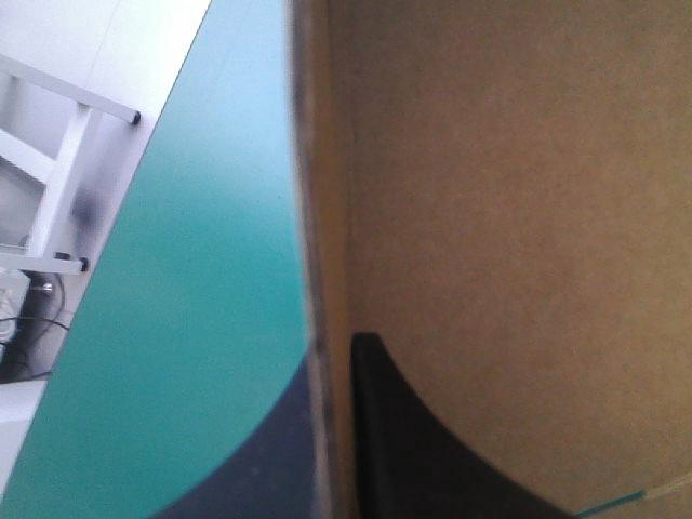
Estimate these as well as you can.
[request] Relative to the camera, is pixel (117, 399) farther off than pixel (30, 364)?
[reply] Nope.
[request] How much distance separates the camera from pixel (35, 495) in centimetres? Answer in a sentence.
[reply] In this image, the depth of pixel (35, 495) is roughly 49.4 centimeters.
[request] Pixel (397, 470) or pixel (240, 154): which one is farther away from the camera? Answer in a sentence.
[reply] Looking at pixel (397, 470) and pixel (240, 154), the one further back is pixel (240, 154).
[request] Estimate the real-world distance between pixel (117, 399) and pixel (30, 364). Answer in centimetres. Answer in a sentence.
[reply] The vector from pixel (117, 399) to pixel (30, 364) has a length of 136.0 centimeters.
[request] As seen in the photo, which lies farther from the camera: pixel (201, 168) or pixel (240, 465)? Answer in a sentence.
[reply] Measured from the camera, the farther of pixel (201, 168) and pixel (240, 465) is pixel (201, 168).
